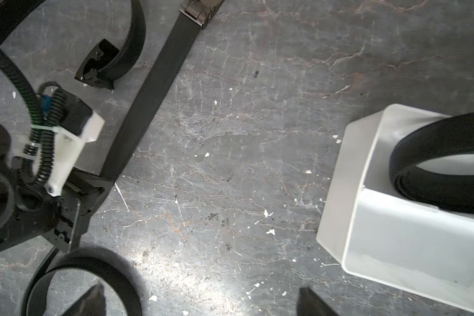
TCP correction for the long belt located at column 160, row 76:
Left by 7.0 cm, up by 6.1 cm.
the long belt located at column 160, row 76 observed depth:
31.3 cm.
